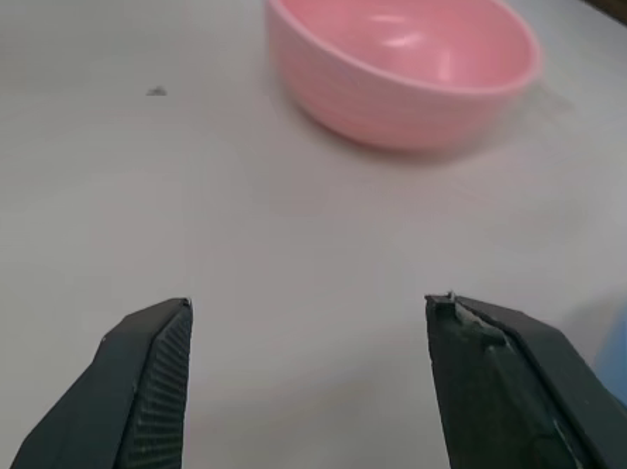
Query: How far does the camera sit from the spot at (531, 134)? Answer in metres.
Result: approximately 0.339 m
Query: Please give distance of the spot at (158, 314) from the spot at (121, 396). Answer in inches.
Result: approximately 0.9 in
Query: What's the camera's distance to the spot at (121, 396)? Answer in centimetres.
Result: approximately 6.5 cm
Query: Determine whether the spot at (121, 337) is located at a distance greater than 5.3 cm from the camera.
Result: yes
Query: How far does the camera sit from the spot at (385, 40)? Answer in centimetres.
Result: approximately 33.8 cm
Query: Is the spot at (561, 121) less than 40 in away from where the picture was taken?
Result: yes
